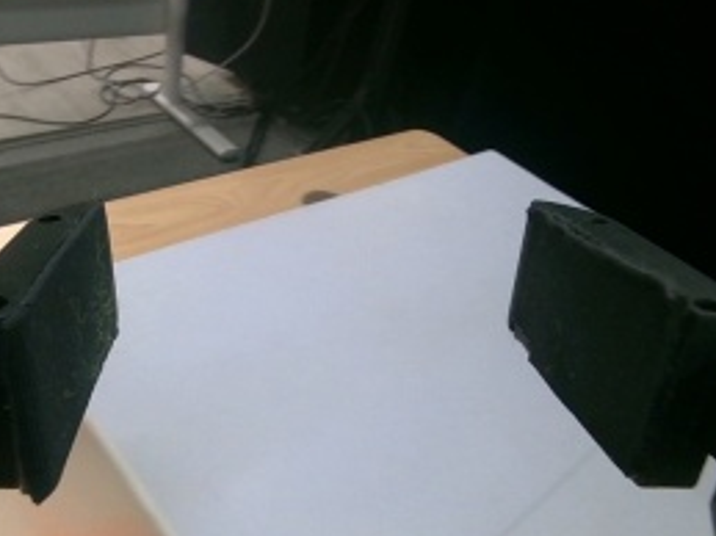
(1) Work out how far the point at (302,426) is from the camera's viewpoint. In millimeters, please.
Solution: 355 mm
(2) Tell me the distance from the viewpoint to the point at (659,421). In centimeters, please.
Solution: 8.5 cm
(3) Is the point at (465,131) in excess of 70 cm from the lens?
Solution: yes
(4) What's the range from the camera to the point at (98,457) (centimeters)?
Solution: 15.8 cm
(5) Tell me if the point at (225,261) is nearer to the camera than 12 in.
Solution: no
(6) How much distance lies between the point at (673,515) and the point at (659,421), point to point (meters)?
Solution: 0.362 m
